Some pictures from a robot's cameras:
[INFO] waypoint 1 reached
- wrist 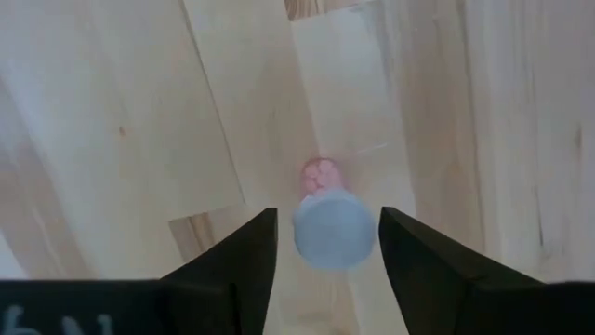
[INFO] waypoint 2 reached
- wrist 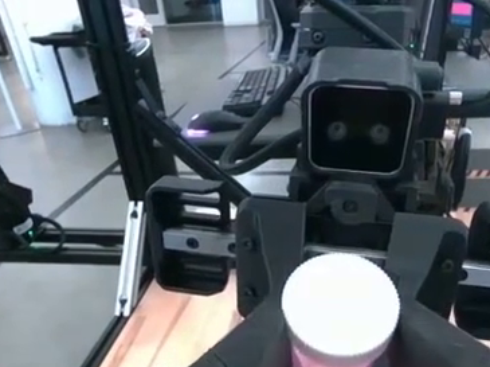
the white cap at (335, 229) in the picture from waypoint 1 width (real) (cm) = 2.7
